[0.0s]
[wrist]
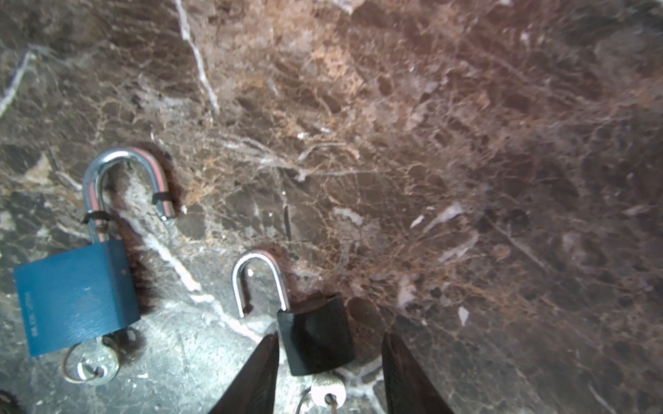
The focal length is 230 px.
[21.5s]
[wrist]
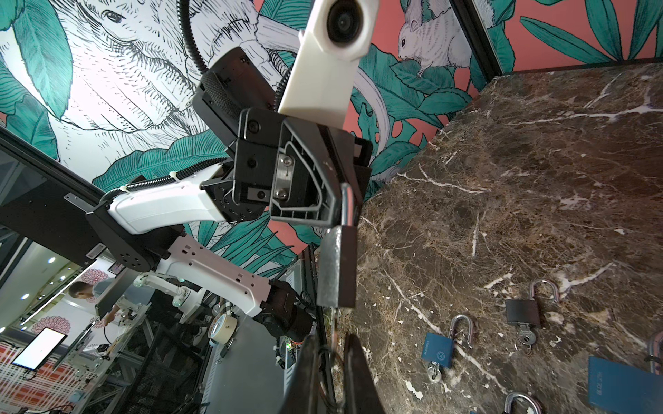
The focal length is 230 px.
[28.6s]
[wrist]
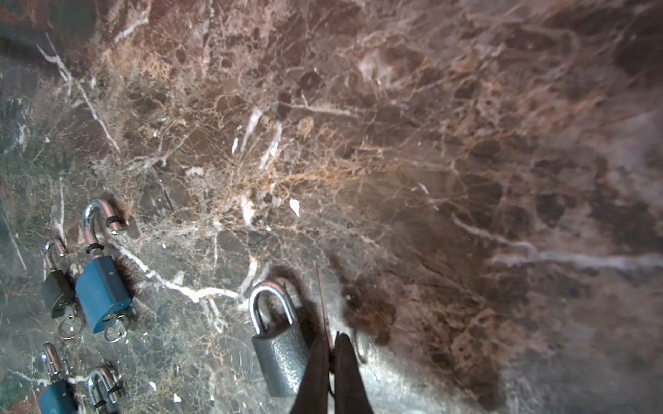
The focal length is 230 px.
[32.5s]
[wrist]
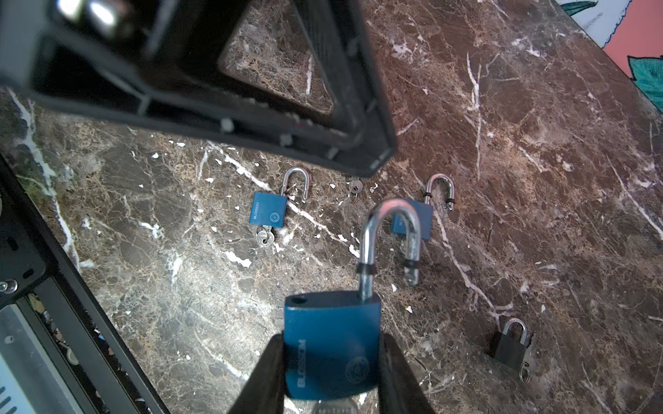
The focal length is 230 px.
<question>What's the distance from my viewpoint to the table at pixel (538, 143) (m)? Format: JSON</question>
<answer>{"estimate_m": 0.309}</answer>
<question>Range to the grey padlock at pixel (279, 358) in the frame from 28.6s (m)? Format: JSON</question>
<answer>{"estimate_m": 0.108}</answer>
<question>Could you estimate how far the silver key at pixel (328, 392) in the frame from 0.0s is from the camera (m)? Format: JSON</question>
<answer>{"estimate_m": 0.114}</answer>
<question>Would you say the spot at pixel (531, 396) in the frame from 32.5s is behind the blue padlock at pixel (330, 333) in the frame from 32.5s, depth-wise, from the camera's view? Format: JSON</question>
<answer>{"estimate": true}</answer>
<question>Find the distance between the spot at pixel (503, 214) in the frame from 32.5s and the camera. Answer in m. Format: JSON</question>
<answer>{"estimate_m": 0.292}</answer>
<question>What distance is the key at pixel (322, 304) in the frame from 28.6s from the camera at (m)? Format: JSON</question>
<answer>{"estimate_m": 0.112}</answer>
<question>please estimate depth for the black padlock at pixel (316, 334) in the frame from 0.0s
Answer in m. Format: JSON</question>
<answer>{"estimate_m": 0.106}</answer>
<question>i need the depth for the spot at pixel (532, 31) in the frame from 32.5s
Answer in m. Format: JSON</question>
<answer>{"estimate_m": 0.335}</answer>
